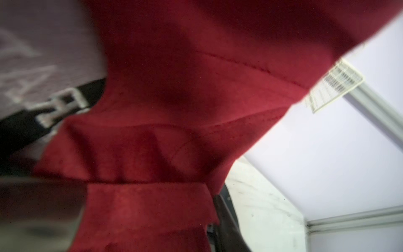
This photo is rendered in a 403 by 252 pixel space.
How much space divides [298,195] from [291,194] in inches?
0.97

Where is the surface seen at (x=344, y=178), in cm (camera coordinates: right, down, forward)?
(47.2, 17.0, 45.7)

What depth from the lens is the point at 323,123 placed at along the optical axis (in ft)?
1.368

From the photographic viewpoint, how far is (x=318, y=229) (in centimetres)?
56.1

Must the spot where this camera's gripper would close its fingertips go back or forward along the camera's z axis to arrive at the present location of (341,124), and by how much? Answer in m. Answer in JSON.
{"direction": "forward", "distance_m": 0.300}

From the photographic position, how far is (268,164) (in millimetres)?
568

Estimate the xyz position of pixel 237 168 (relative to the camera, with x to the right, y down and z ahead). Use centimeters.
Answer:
(14.4, 16.0, 53.3)

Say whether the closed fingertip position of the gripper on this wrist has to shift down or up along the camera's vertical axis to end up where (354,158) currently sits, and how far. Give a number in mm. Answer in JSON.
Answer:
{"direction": "down", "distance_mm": 47}

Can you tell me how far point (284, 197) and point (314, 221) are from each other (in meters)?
0.157

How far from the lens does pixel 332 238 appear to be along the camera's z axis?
0.516 m

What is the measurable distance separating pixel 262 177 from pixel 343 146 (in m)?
0.273

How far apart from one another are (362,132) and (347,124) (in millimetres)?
38

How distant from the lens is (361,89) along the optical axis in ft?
1.115

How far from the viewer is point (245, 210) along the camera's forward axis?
1.471 ft

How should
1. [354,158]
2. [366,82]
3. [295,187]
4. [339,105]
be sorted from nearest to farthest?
1. [366,82]
2. [339,105]
3. [354,158]
4. [295,187]

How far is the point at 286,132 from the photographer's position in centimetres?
48.2

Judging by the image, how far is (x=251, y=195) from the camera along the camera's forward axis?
1.627 feet

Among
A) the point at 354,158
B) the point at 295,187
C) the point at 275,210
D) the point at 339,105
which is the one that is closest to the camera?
the point at 339,105

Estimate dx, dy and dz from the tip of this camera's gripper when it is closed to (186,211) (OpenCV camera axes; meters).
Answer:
(-0.008, -0.006, -0.017)

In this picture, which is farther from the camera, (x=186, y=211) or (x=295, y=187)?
(x=295, y=187)

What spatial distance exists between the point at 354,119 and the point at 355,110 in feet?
0.090

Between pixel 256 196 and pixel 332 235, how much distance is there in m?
0.323

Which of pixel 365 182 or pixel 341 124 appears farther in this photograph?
pixel 365 182

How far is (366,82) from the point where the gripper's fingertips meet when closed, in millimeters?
488

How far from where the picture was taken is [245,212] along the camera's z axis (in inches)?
17.55

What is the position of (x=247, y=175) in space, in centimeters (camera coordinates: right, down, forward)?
(18.8, 18.8, 54.1)
